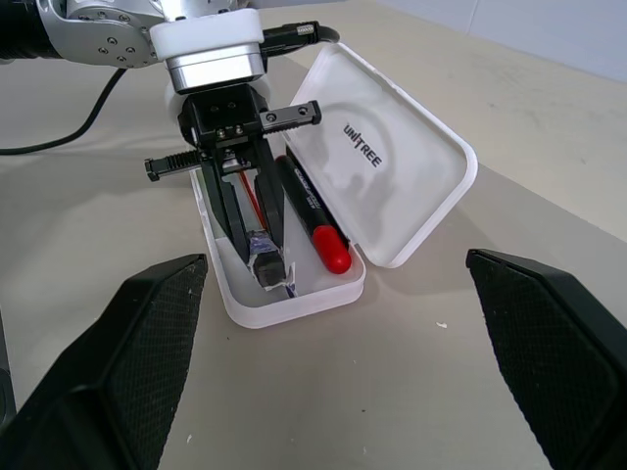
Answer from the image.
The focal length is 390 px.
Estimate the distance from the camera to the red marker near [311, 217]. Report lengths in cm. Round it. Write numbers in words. Twenty-seven centimetres.
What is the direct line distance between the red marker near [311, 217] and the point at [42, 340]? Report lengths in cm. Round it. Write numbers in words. Eighteen centimetres.
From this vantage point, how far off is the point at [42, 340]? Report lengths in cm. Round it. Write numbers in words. Twenty-one centimetres.
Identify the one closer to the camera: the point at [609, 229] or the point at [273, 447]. The point at [273, 447].
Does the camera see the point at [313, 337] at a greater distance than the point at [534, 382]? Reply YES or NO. YES.
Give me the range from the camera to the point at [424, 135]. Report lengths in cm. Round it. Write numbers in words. Twenty-three centimetres.
